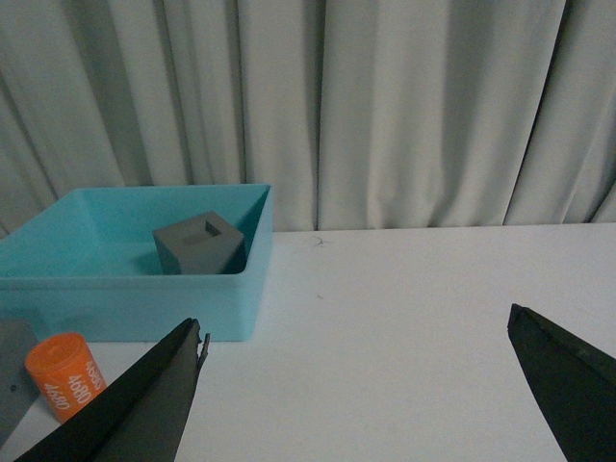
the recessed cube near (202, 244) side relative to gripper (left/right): left
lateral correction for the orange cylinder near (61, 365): left
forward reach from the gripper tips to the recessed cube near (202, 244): 34 centimeters
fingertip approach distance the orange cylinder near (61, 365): 15 centimeters
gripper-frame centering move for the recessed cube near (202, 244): 14 centimeters to the left, 18 centimeters down
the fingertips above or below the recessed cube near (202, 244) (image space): below
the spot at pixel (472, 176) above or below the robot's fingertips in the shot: above
